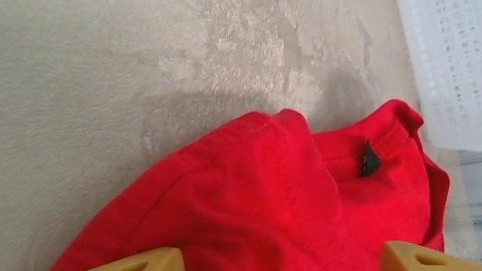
Toward the basket at pixel (x=458, y=13): does the red cloth at pixel (x=288, y=231) go closer to the camera or farther from the camera? farther
In this photo, is the basket at pixel (x=458, y=13) on the left or the right side of the gripper? right
Someone wants to drag the red cloth at pixel (x=288, y=231) to the basket at pixel (x=458, y=13). Do they drag it right or left in the picture? right
